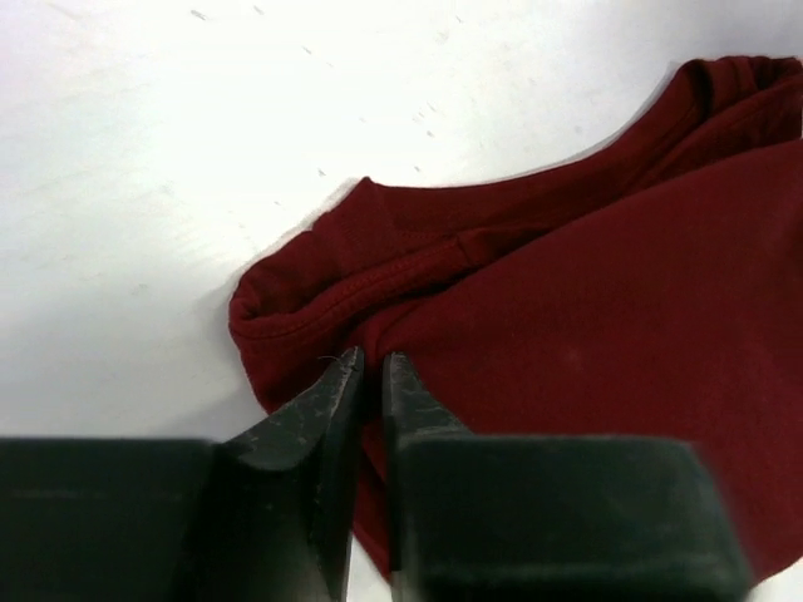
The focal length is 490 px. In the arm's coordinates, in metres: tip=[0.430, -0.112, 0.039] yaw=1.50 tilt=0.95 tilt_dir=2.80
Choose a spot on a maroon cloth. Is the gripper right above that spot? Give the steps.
Maroon cloth: at (590, 289)
Where the gripper would land: (371, 360)
Error right in the picture ≈ 0.079 m
Error up in the picture ≈ 0.023 m
Picture right, in the arm's axes = (cos(yaw), sin(yaw)) = (cos(1.50), sin(1.50)) = (0.071, 0.997)
Picture up, in the arm's axes = (-sin(yaw), cos(yaw)) = (-0.997, 0.071)
Move = error right × picture right + error up × picture up = 0.079 × (0.071, 0.997) + 0.023 × (-0.997, 0.071) = (-0.017, 0.080) m
New position = tip + move = (0.430, -0.112) + (-0.017, 0.080) = (0.413, -0.032) m
Distance to move = √((-0.017)² + 0.080²) = 0.082 m
Lined up (within 0.02 m)? 0.082 ≥ 0.02, so no
